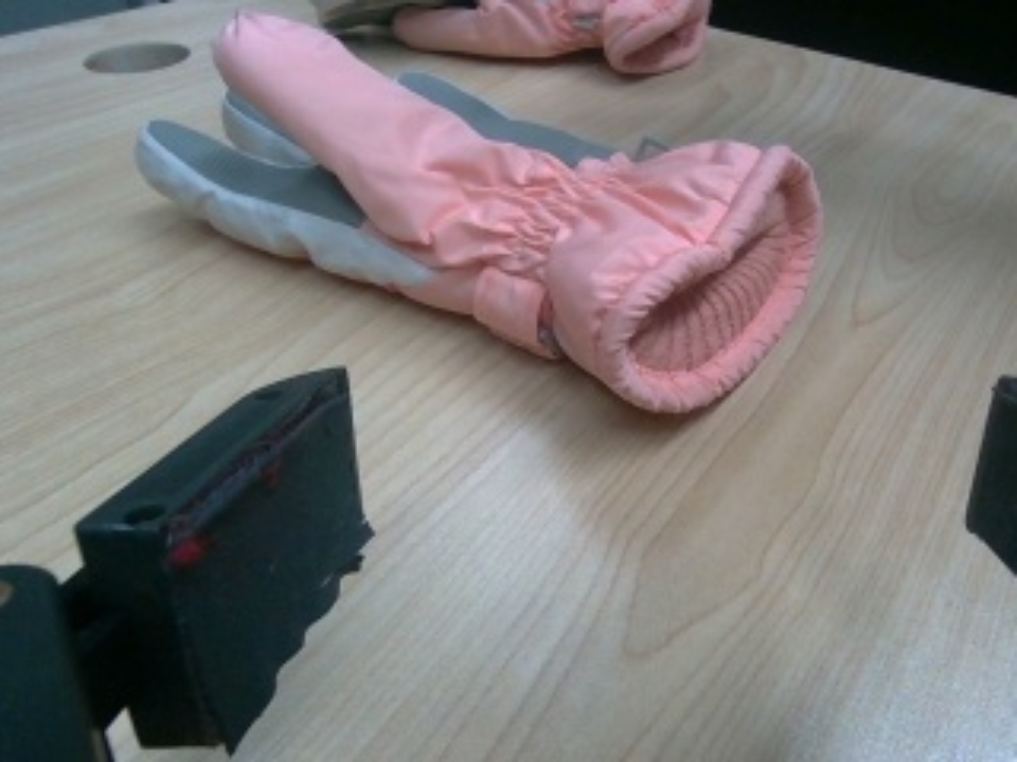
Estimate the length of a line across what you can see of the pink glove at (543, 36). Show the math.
Real size ~ 16.6 cm
Edge pixels: (398, 36), (703, 36)
Size in pixels = 703 - 398 = 305 px
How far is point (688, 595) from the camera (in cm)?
14.1
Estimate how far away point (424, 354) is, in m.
0.193
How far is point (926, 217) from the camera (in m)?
0.261
